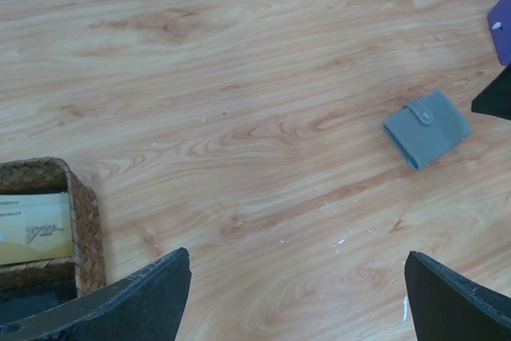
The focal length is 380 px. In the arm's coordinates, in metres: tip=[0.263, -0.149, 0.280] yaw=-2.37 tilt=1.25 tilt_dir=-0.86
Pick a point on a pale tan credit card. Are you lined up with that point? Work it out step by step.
Pale tan credit card: at (26, 232)
Where the gripper would land if it went straight down: (253, 318)
Offset right in the image ≈ -0.220 m
Offset up in the image ≈ 0.071 m
Image right, in the arm's axes = (cos(yaw), sin(yaw)) = (cos(-2.37), sin(-2.37)) = (-0.717, -0.697)
Image up, in the arm's axes = (-sin(yaw), cos(yaw)) = (0.697, -0.717)
Move = offset right · image right + offset up · image up = -0.220 · (-0.717, -0.697) + 0.071 · (0.697, -0.717) = (0.207, 0.102) m
Goal = tip + move = (0.263, -0.149) + (0.207, 0.102) = (0.470, -0.047) m
Length of the move = √(0.207² + 0.102²) = 0.231 m
Lined up (within 0.02 m)? 0.231 ≥ 0.02, so no
